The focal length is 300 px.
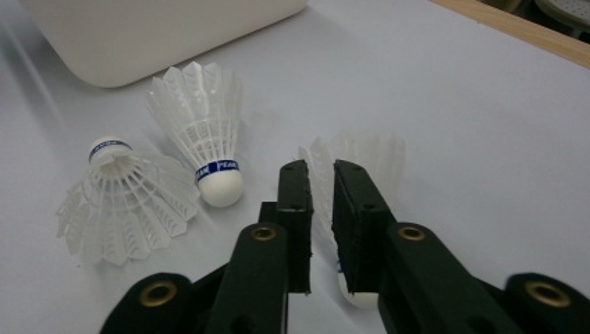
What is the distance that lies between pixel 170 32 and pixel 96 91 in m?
0.079

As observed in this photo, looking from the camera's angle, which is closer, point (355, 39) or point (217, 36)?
point (217, 36)

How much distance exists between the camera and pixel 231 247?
169 millimetres

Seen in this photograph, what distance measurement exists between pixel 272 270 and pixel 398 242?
2.9cm

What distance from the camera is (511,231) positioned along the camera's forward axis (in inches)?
6.89

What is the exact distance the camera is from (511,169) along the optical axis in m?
0.203

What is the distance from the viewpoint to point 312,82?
25.8 centimetres

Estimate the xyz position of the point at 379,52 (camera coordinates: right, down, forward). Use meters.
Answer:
(0.080, -0.108, 0.285)

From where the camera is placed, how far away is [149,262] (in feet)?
0.537

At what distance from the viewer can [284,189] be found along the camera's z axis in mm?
88

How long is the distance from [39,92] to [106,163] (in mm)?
127

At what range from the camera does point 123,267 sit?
0.162 meters

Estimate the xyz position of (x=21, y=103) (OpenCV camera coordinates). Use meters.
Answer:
(-0.217, -0.050, 0.238)

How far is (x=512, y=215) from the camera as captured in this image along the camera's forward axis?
0.596ft

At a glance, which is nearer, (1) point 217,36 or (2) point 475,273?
(2) point 475,273

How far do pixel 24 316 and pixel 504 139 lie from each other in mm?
308

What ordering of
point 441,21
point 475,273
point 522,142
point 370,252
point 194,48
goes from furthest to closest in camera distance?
point 441,21 > point 194,48 > point 522,142 > point 475,273 > point 370,252

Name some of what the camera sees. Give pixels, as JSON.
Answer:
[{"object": "shuttlecock", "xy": [362, 163]}]
